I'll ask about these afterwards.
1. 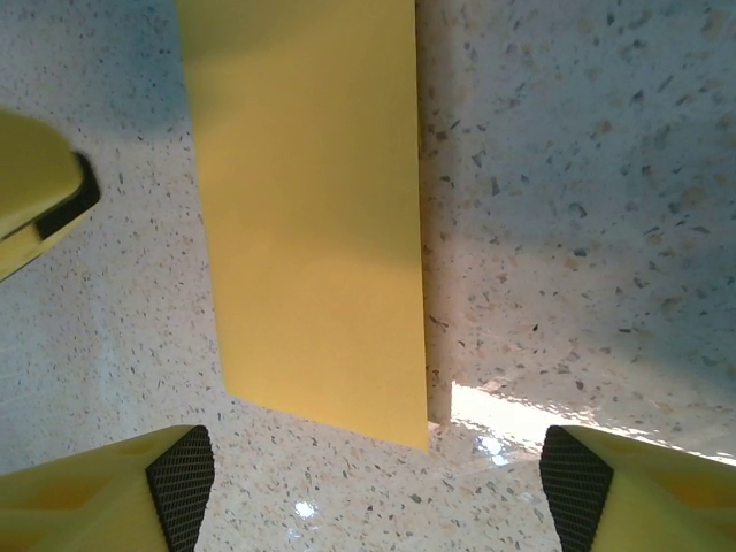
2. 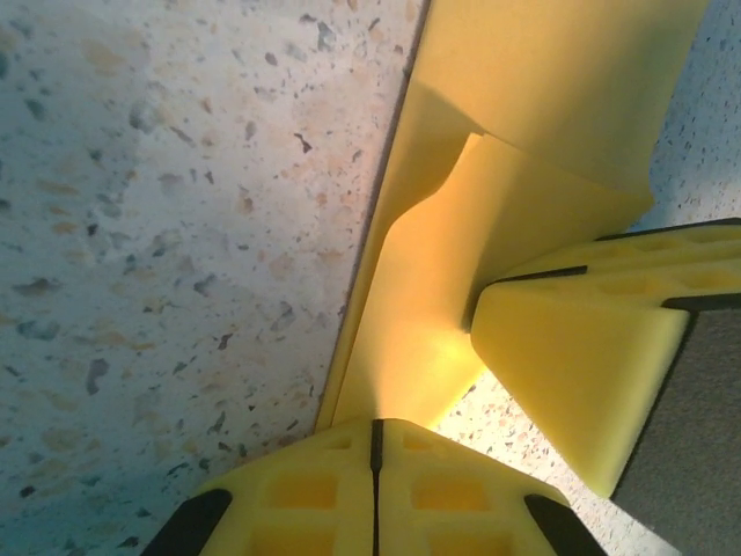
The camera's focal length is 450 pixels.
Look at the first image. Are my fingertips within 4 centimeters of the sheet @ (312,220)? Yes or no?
no

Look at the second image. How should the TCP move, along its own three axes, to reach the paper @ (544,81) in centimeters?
right by 3.5 centimeters, up by 6.7 centimeters and forward by 3.6 centimeters

